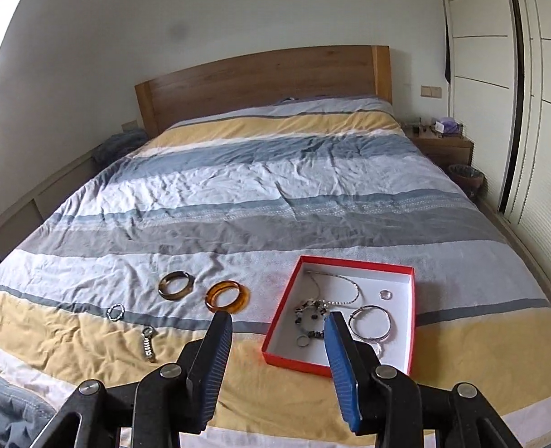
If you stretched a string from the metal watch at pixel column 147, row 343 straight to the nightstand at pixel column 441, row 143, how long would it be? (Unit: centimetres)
182.1cm
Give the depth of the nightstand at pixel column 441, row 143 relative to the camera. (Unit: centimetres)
149.9cm
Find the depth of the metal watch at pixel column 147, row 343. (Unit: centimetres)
41.8cm
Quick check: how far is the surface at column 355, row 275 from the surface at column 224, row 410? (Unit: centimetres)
31.4cm
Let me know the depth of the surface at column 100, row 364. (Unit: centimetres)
37.3cm
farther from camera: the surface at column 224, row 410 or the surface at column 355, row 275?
The surface at column 355, row 275
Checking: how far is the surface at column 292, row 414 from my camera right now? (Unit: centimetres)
29.5cm
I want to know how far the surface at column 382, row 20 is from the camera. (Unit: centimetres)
143.8cm
